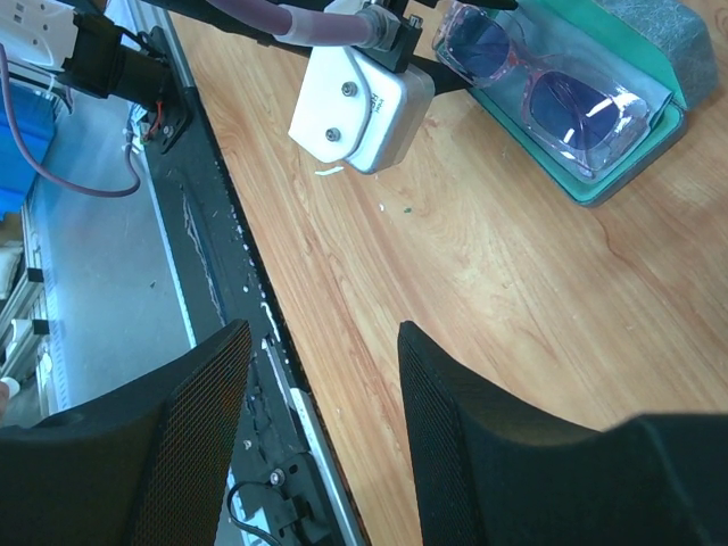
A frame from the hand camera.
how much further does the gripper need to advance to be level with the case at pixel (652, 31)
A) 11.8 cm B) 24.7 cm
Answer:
A
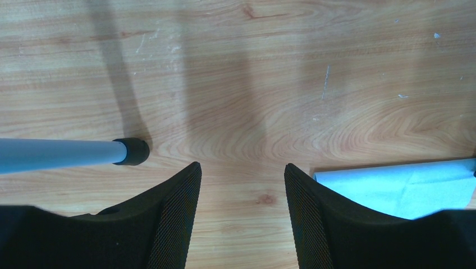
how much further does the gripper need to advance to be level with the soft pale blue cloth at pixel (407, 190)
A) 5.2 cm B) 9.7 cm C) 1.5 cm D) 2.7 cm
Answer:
C
